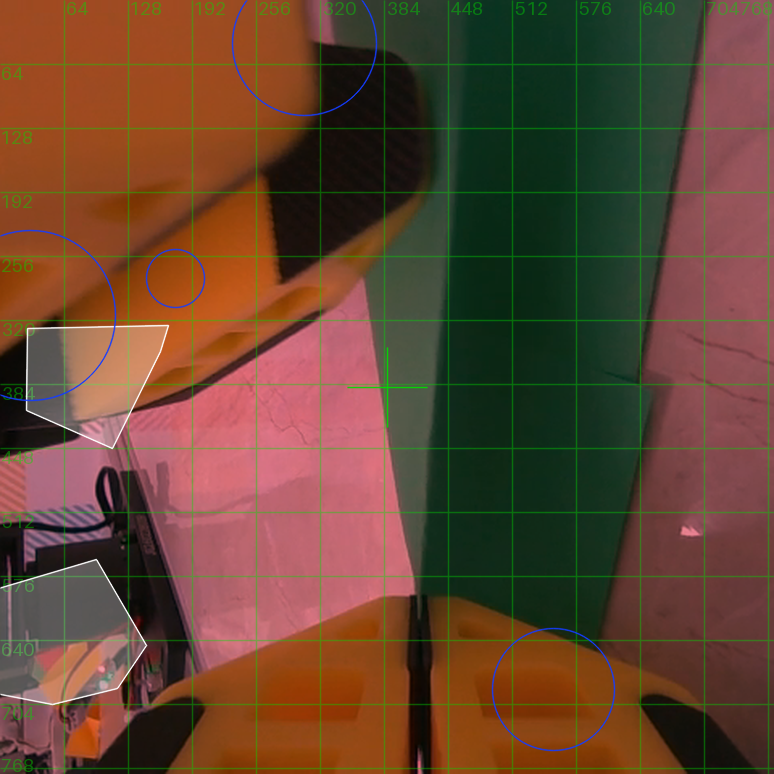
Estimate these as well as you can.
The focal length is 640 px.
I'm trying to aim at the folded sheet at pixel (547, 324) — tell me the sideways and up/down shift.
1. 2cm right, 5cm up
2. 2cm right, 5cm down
1
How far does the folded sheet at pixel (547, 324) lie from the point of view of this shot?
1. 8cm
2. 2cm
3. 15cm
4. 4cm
1
